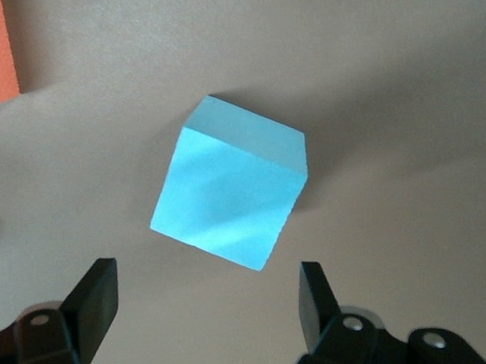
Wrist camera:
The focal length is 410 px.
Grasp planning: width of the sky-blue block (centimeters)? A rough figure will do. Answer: 6 centimetres
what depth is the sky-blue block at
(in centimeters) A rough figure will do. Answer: 19 centimetres
